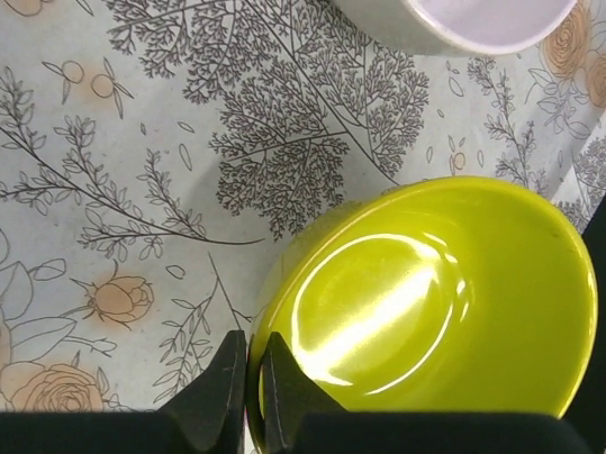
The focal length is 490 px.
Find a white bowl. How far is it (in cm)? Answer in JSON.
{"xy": [423, 27], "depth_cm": 13.5}
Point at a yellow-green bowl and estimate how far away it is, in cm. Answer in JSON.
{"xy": [430, 294], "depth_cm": 17.7}
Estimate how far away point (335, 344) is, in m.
0.17
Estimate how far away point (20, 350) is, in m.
0.15
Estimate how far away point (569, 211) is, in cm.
26.7
